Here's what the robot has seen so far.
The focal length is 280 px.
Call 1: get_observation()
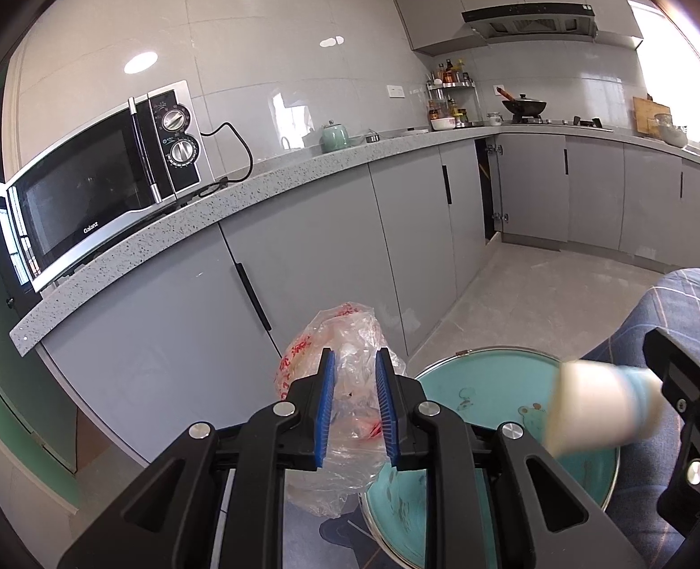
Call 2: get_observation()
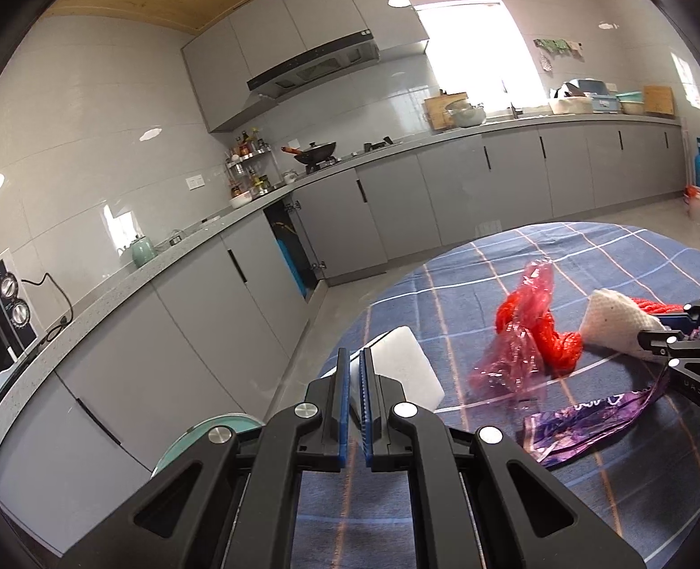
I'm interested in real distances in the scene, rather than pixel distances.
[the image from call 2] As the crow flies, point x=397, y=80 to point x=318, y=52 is 721 millimetres.
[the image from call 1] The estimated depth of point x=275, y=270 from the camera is 534 millimetres.
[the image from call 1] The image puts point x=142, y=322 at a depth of 359 millimetres.
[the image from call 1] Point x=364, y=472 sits 124 millimetres from the camera.
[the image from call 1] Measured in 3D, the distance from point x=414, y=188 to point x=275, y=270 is 521 millimetres.
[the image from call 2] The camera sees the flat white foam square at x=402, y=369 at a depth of 147 millimetres.
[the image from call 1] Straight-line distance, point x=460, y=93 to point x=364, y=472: 2523 millimetres.
